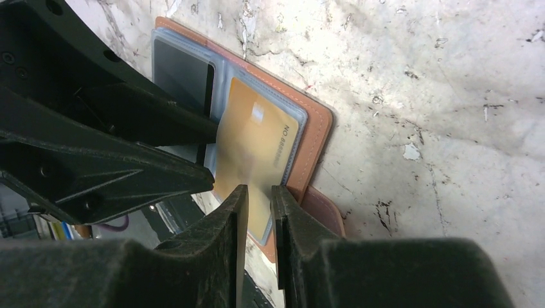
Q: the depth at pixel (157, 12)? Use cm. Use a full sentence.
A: The distance between the lens and pixel (157, 12) is 21.1 centimeters.
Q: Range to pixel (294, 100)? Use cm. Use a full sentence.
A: Measured from the camera, pixel (294, 100) is 13.1 centimeters away.
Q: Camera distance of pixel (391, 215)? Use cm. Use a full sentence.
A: Looking through the camera, pixel (391, 215) is about 11.2 centimeters away.
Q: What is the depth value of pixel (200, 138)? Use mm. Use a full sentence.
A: Pixel (200, 138) appears at a camera distance of 180 millimeters.
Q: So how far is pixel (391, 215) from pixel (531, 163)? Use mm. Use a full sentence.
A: Pixel (391, 215) and pixel (531, 163) are 48 millimeters apart.
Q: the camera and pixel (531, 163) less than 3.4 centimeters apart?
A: No.
